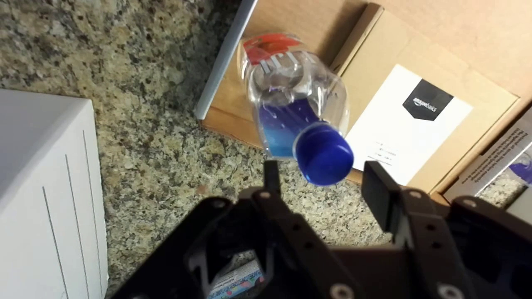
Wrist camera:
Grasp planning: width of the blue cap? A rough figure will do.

0.03m

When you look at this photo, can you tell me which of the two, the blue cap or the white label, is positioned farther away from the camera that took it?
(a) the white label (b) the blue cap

a

